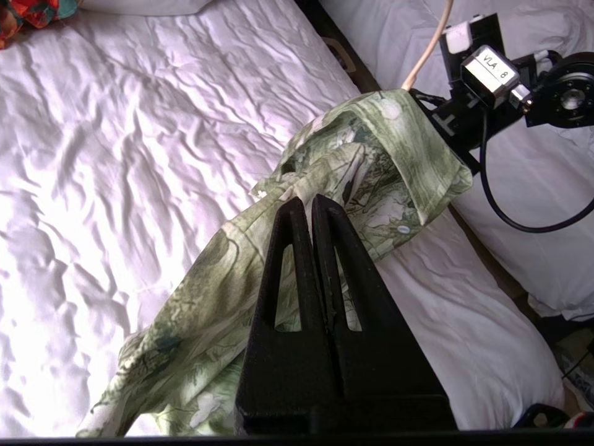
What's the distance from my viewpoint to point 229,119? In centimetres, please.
Approximately 79.0cm

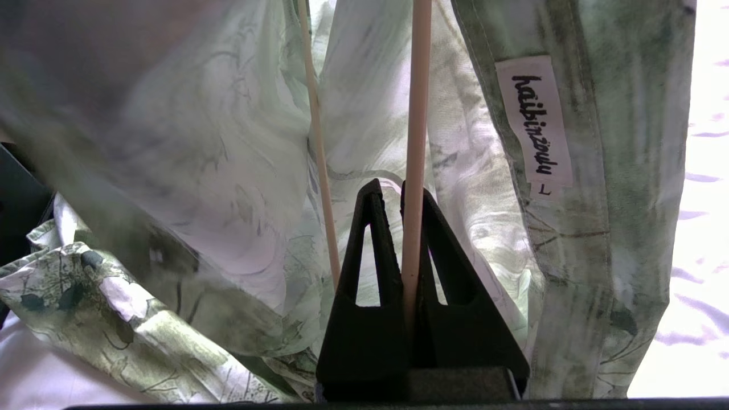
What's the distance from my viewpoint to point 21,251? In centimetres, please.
Approximately 39.7cm

